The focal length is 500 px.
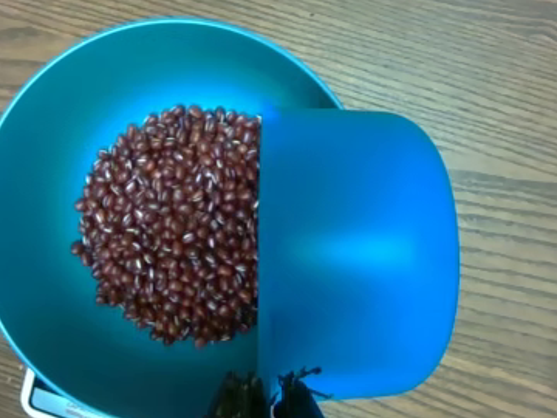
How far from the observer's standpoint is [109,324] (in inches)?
9.96

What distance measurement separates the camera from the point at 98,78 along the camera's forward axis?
0.23m

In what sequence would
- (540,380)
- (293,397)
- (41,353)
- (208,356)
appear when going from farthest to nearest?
(540,380) → (208,356) → (41,353) → (293,397)

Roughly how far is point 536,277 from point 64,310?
0.867ft

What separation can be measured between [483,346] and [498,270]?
47 millimetres

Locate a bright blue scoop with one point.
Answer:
(359, 254)

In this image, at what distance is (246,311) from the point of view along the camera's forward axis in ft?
0.82

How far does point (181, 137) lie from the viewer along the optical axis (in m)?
0.25

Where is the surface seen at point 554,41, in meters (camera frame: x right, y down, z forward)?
(0.165, -0.100, 0.300)

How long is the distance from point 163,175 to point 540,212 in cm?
22.1

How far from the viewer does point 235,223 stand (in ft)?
0.81

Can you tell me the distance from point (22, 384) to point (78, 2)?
0.781 ft

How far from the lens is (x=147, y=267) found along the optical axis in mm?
246

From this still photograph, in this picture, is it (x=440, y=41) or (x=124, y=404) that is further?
(x=440, y=41)

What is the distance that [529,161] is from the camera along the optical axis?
300 mm

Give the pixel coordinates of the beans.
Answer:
[174,223]

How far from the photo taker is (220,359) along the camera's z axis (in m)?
0.25

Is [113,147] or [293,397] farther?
[113,147]

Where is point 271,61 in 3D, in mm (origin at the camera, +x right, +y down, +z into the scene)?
(-3, -61, 210)
